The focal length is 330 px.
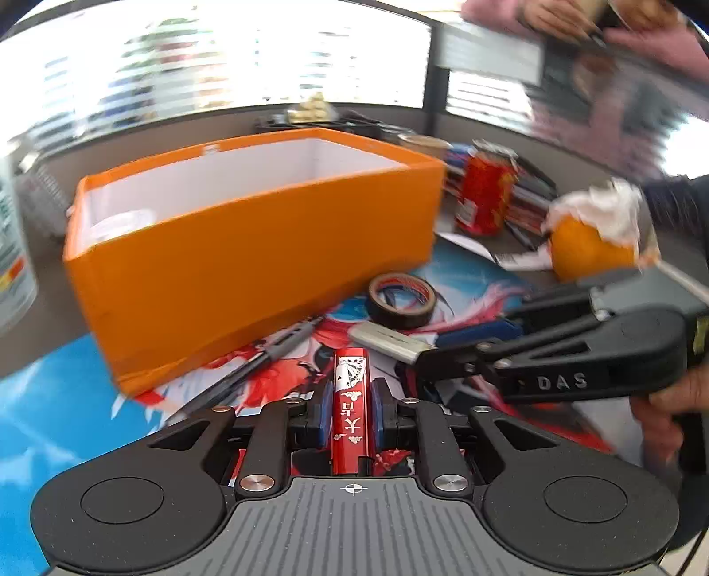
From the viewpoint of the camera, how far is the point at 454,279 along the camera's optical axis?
30.4cm

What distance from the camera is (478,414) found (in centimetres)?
8.9

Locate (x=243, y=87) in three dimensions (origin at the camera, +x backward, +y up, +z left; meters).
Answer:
(-0.393, 0.324, 0.167)

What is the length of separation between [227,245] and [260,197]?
31 millimetres

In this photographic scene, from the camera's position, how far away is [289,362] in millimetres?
209

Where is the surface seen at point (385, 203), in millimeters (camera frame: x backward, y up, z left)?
(-228, 73, -21)

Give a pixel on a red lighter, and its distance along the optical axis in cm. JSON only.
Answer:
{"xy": [350, 377], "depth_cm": 14.2}

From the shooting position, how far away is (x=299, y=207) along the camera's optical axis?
183 mm

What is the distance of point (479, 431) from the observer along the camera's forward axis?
0.268 feet

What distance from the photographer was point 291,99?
452mm

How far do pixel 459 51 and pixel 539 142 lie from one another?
256mm

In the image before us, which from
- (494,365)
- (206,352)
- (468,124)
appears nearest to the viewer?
(494,365)

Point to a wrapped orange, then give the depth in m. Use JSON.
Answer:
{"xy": [593, 247], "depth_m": 0.254}

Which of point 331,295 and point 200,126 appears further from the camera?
point 200,126

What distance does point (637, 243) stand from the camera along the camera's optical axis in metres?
0.248

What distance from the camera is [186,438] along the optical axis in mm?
77

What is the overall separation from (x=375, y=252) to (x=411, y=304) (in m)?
0.052

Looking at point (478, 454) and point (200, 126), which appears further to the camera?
point (200, 126)

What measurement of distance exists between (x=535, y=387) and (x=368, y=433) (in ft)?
0.226
